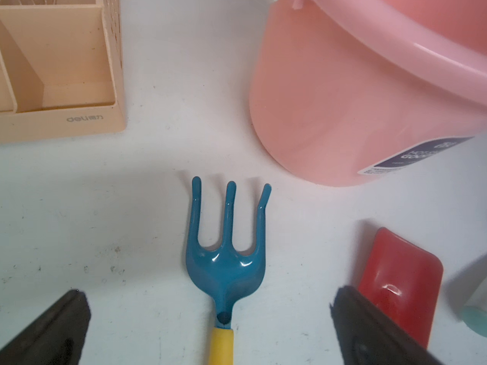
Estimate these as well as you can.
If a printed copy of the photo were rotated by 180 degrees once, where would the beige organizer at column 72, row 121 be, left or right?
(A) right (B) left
(A)
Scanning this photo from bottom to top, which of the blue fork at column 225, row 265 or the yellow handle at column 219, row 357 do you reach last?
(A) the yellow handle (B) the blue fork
(B)
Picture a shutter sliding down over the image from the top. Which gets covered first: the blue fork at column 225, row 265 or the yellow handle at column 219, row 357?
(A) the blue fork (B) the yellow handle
(A)
